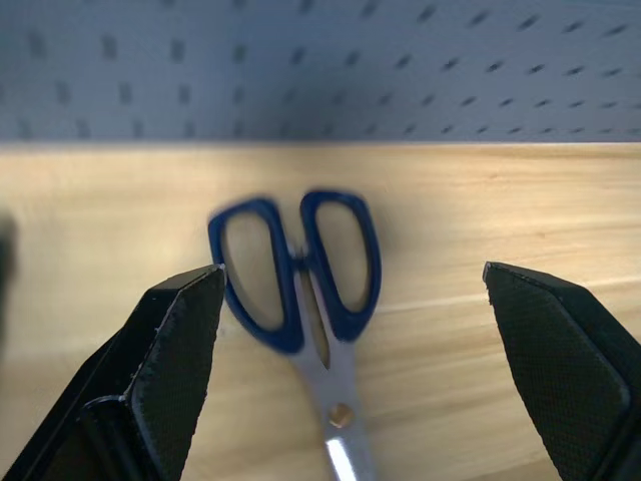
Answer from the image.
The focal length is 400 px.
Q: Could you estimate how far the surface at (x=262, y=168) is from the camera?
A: 219 millimeters.
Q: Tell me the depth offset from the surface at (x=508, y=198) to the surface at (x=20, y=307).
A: -78 millimeters.
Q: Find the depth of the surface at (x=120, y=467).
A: 61 millimeters.
